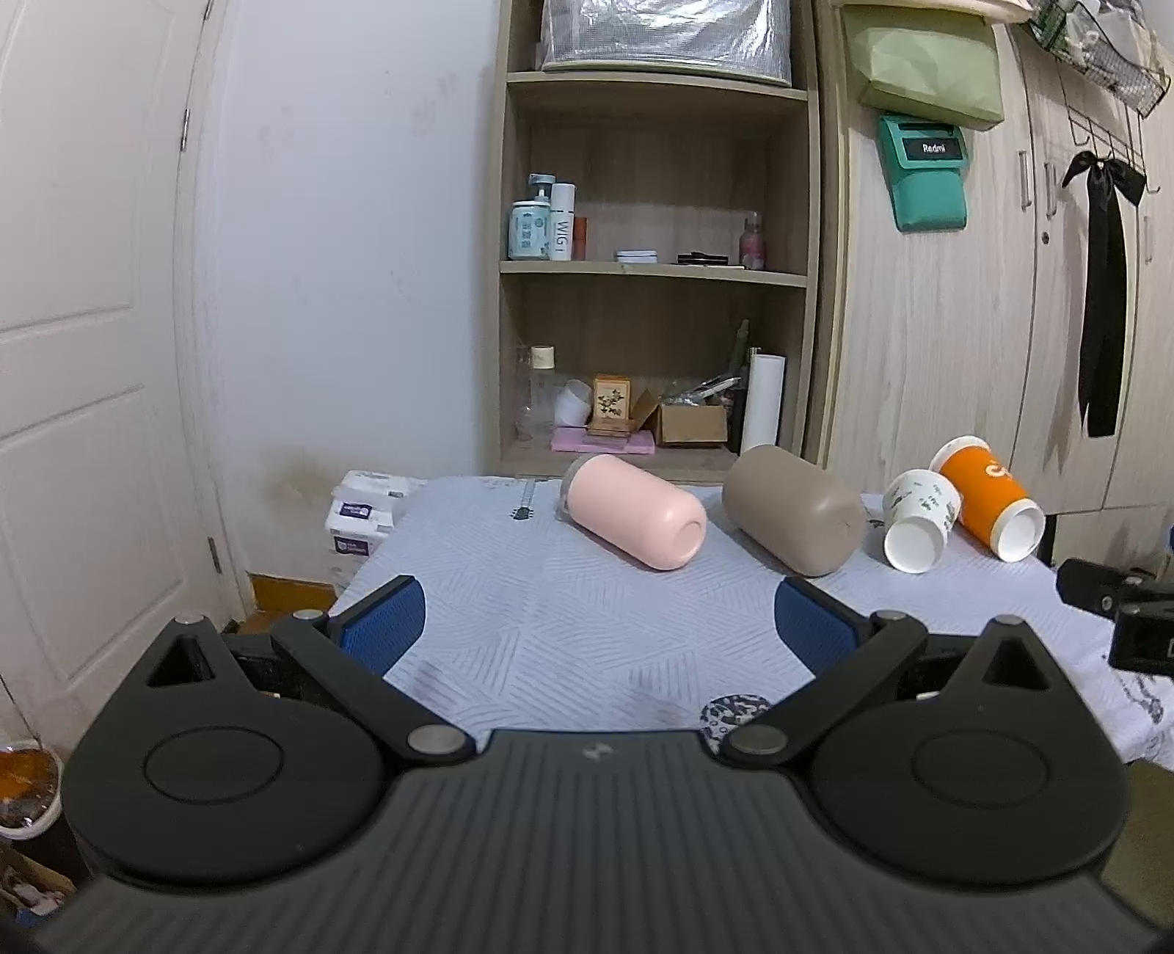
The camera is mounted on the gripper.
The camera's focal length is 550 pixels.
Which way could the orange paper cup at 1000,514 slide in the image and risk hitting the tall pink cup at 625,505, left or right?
Left.
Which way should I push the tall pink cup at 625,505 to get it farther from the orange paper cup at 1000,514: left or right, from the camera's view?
Left.
